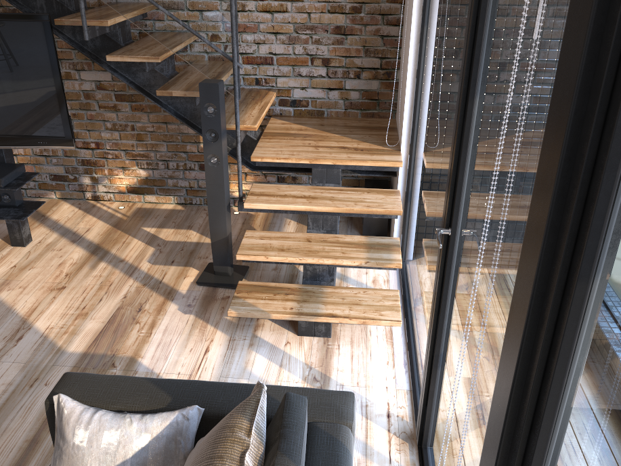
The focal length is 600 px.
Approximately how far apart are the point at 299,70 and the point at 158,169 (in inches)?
52.4

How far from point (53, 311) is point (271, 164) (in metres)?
1.50

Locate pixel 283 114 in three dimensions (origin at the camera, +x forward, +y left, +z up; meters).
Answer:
(4.30, 0.19, 0.85)

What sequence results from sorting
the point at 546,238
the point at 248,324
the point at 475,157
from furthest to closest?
the point at 248,324 → the point at 475,157 → the point at 546,238

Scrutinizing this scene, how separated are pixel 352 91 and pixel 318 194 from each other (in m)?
1.07

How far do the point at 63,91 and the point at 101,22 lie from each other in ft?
1.47

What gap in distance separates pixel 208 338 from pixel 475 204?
185 cm

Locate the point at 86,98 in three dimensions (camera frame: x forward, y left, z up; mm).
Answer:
(4371, 1637, 981)

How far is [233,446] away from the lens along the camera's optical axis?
1.57m

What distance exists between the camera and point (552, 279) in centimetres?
94

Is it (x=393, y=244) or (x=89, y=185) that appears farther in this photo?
(x=89, y=185)

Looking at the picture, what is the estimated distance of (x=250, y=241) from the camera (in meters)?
3.35

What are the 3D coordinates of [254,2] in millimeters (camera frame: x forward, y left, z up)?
(3983, 372, 1525)

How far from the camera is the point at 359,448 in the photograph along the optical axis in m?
2.49

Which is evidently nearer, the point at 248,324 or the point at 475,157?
the point at 475,157

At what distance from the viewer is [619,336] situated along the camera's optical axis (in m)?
0.78

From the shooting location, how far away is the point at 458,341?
1.89 meters

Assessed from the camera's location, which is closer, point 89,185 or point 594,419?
point 594,419

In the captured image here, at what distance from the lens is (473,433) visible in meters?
1.60

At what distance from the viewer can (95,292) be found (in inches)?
139

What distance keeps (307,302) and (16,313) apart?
165 cm

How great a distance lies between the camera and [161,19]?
314cm

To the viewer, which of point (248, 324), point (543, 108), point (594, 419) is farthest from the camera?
point (248, 324)
